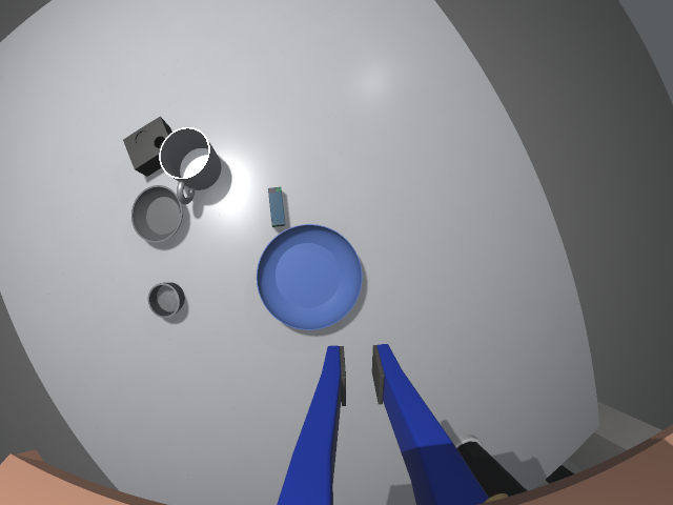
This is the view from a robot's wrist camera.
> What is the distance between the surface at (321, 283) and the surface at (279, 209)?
13.1 cm.
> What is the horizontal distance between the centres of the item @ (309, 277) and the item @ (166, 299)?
22.4 cm.
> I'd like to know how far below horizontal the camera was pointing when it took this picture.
81°.
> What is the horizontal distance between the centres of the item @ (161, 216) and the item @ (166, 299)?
13.0 cm.
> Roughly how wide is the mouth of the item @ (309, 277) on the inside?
15.2 cm.
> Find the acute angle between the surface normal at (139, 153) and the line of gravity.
0°.
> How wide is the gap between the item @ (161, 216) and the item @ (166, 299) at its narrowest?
6.0 cm.
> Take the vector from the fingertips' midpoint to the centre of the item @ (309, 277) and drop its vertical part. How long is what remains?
1.0 cm.
